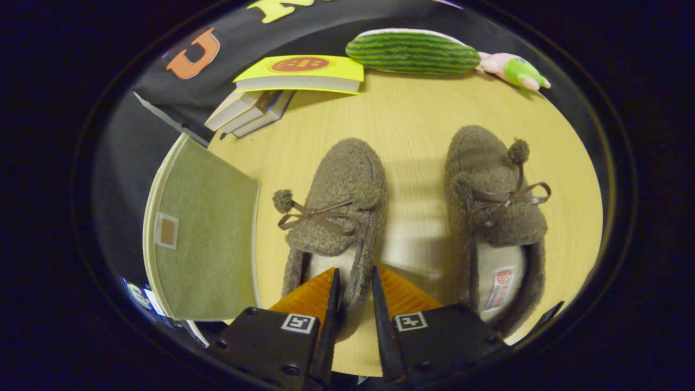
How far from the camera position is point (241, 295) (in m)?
0.194

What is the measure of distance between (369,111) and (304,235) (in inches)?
10.35

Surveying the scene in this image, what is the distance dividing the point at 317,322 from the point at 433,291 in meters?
0.127

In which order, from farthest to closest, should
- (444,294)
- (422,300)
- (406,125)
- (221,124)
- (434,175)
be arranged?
1. (221,124)
2. (406,125)
3. (434,175)
4. (444,294)
5. (422,300)

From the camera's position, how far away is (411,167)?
0.677 ft

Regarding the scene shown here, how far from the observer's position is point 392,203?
0.651ft

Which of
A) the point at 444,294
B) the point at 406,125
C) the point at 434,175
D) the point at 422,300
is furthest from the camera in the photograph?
the point at 406,125

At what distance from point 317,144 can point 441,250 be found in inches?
10.19

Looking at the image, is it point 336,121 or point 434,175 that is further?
point 336,121

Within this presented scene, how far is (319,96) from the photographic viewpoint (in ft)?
1.179

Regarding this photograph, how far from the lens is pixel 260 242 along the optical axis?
24.8 cm

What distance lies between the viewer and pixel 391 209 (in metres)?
0.196

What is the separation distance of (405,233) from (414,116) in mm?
204

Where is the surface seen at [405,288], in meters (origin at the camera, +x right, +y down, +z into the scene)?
(0.035, 0.069, 0.108)

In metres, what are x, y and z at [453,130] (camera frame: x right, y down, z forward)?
(0.139, -0.116, 0.203)

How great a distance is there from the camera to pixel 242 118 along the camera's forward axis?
0.310 meters

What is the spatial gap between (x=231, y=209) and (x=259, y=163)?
153 mm

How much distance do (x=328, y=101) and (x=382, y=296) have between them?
1.344 ft

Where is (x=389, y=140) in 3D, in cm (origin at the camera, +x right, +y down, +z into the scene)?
(4.9, -10.1, 23.5)

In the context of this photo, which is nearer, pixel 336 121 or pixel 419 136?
pixel 419 136

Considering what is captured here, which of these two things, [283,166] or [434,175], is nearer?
[434,175]

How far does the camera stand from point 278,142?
0.336m

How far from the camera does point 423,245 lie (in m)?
0.168
